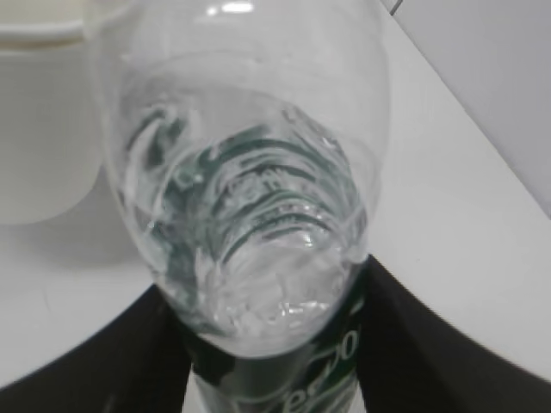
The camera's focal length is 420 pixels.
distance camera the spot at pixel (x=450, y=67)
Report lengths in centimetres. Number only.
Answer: 44.7
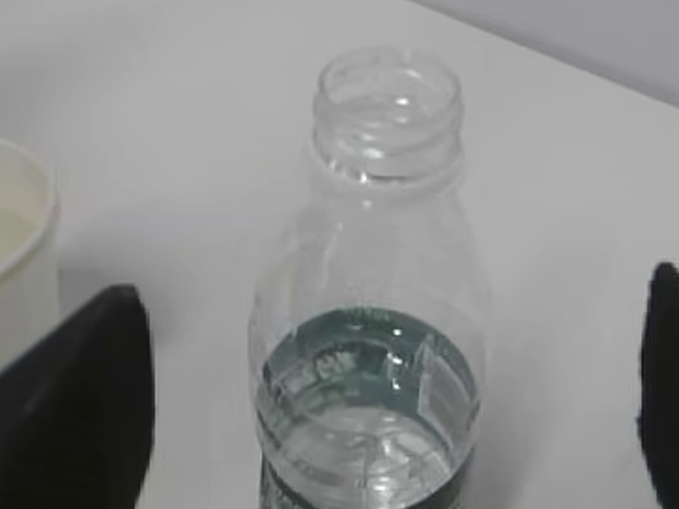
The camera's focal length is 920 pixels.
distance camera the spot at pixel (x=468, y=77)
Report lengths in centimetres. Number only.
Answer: 48.9
